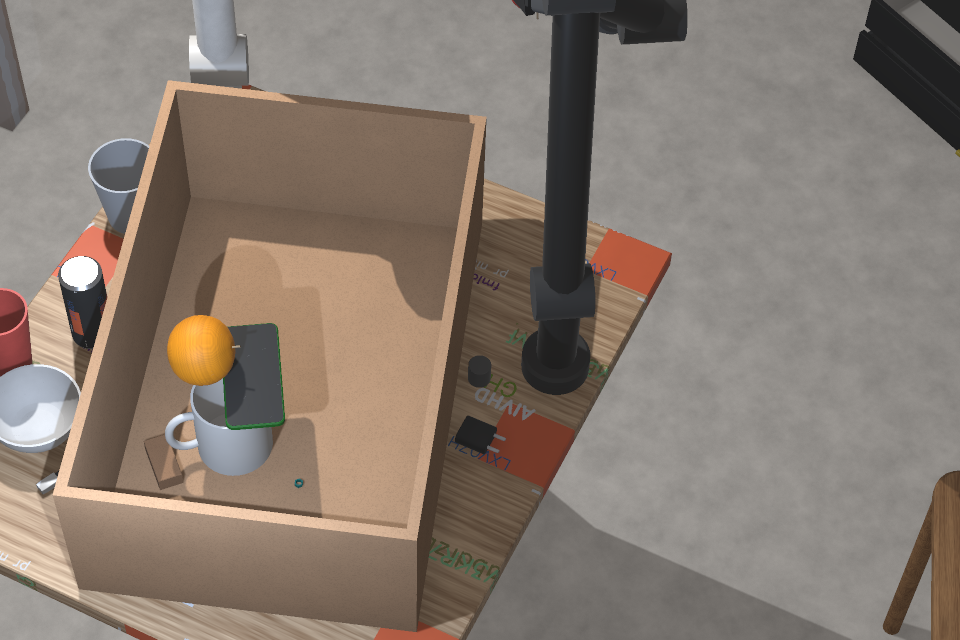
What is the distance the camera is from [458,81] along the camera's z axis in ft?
13.593

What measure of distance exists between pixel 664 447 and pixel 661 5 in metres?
1.420

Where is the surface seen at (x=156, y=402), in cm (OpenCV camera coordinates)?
(-40.1, 10.2, 266.7)

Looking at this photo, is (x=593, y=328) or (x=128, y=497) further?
(x=593, y=328)

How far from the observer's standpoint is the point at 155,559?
7.986ft

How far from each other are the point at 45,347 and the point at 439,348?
560mm

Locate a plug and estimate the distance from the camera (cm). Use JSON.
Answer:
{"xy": [47, 483], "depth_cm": 259.0}

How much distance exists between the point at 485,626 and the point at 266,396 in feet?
3.488

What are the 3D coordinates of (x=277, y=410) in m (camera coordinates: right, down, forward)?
(-0.238, 0.106, 2.528)

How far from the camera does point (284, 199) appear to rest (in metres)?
2.829

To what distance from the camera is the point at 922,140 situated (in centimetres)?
408.8

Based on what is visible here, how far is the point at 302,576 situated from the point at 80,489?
0.881 feet

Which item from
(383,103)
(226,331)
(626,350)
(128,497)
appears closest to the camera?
(128,497)

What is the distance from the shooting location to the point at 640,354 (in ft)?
12.449

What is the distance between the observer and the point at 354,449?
103.76 inches

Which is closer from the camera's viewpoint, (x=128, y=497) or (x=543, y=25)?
(x=128, y=497)

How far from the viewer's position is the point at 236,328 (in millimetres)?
2592

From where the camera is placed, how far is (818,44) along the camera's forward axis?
4.220 m
